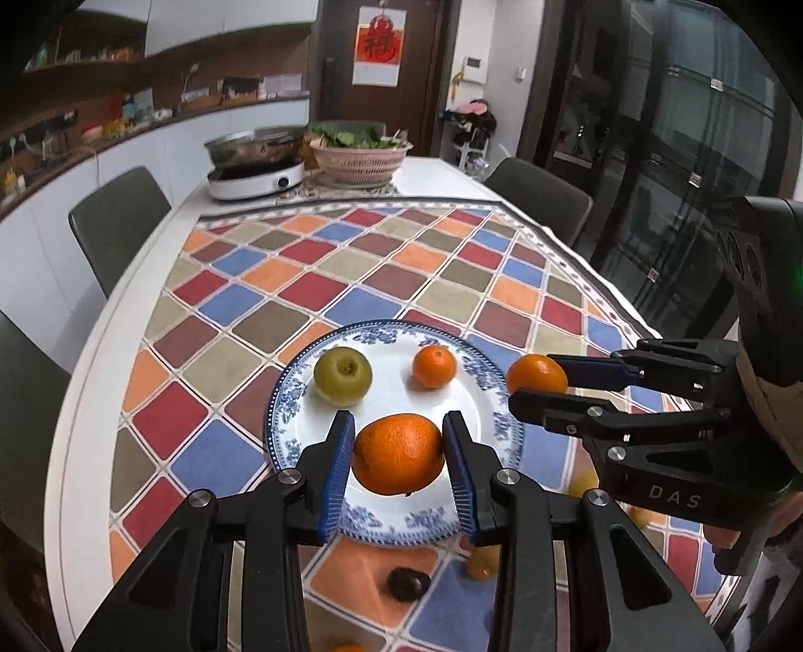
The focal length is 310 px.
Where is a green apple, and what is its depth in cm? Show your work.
Pixel: (341, 374)
Edge pixels: (322, 355), (363, 396)
Span in the image = √((363 - 322)² + (396 - 355)²) = 58 px
Actual span ≈ 4.6 cm
Depth = focal length × actual span / span in the image = 310 × 4.6 / 58 = 24.6 cm
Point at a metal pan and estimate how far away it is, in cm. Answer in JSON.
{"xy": [257, 146], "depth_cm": 50.0}
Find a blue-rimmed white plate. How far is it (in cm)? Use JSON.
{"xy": [299, 417], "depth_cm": 23.7}
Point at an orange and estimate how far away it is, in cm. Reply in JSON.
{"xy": [400, 449], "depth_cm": 10.5}
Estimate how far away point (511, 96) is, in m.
1.422
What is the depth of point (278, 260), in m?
0.413
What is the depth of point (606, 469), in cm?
8.2
